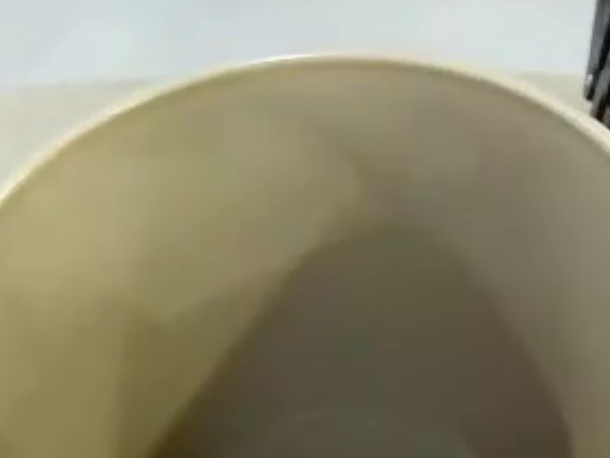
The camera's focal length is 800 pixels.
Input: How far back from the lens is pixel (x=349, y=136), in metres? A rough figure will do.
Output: 0.13 m
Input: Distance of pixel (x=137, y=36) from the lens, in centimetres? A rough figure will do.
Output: 232 cm
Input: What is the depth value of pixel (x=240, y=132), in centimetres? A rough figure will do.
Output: 13 cm
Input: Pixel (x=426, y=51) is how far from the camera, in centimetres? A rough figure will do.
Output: 207 cm
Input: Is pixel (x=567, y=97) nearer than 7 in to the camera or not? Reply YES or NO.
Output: NO
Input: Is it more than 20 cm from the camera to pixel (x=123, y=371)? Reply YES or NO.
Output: NO
